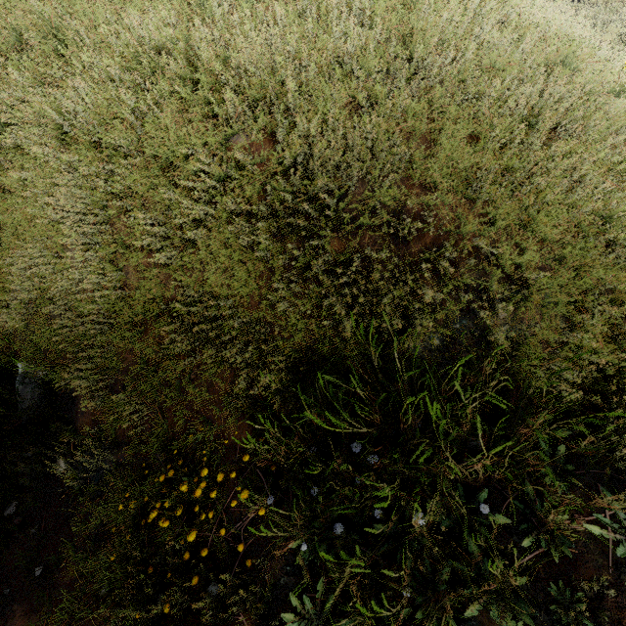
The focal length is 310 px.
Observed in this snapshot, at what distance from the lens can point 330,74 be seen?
192 centimetres

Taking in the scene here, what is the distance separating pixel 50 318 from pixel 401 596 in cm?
336

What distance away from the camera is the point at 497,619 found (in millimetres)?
1274

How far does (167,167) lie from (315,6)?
4.63ft

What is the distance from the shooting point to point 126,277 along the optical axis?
2.46 meters

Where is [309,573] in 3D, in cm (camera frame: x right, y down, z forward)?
(-2, 133, 159)

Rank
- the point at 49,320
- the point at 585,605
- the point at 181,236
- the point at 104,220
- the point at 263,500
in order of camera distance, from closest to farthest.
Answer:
the point at 585,605 < the point at 263,500 < the point at 181,236 < the point at 104,220 < the point at 49,320

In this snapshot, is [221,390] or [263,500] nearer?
[263,500]

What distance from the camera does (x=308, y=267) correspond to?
2002mm

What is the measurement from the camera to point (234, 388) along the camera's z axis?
2.15 metres

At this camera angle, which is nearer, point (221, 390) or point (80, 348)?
point (221, 390)

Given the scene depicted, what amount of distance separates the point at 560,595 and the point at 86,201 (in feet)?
11.5

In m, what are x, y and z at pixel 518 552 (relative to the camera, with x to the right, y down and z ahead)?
(0.94, 1.09, 1.43)

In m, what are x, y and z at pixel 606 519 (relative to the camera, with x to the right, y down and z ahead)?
(1.31, 0.92, 1.39)

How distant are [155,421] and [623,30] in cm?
889

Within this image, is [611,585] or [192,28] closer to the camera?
[611,585]

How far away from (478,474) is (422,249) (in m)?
1.27

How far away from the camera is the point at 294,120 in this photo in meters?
1.77

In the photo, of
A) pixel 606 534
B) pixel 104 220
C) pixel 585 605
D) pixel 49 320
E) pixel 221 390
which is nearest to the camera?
pixel 585 605

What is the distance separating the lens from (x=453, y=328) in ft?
5.83

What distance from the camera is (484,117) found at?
1896 mm

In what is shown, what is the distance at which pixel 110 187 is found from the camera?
85.4 inches

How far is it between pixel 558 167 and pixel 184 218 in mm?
2271
